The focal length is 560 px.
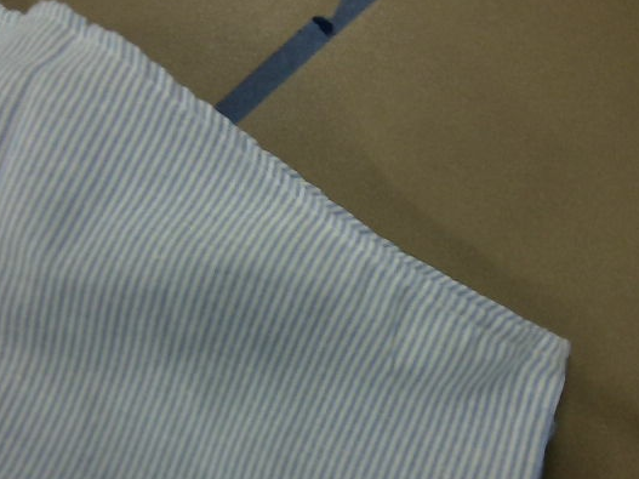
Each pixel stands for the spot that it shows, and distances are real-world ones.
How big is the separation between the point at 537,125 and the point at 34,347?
156mm

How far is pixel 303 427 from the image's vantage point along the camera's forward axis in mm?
150

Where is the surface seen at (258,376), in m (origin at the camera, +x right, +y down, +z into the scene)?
(-0.017, 0.038, 0.154)

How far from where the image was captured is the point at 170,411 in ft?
0.510

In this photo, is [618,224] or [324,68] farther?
[324,68]

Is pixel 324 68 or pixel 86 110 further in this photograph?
pixel 324 68

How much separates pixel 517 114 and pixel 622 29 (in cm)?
4.0

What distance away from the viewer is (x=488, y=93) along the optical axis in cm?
16.6

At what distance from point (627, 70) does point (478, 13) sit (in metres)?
0.047

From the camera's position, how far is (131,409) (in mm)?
156

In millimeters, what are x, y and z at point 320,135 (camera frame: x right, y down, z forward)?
(0, -32, 172)

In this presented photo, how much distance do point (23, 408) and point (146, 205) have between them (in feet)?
0.214

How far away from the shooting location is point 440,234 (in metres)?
0.160

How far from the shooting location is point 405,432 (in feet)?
0.473

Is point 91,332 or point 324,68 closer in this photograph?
point 91,332

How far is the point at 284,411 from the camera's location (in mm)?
152

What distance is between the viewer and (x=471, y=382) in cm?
14.4

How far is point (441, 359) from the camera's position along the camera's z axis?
145 millimetres

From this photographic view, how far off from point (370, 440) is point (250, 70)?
117mm

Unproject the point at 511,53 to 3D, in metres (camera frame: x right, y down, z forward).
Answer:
(0.057, -0.056, 0.168)

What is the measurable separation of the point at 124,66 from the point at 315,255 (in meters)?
0.074
